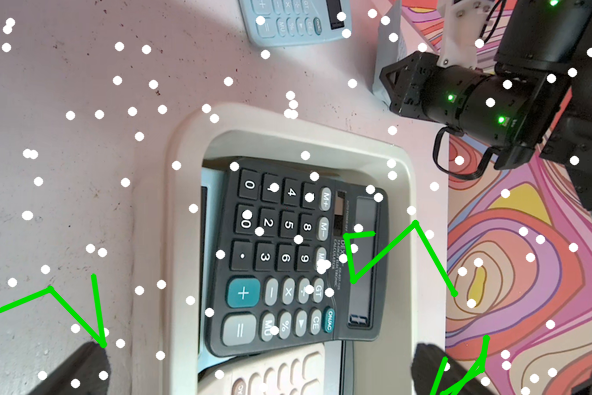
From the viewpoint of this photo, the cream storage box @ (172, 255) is one hundred thirteen millimetres away.
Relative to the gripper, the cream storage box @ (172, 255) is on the left.
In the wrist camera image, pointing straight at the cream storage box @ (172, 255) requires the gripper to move up.
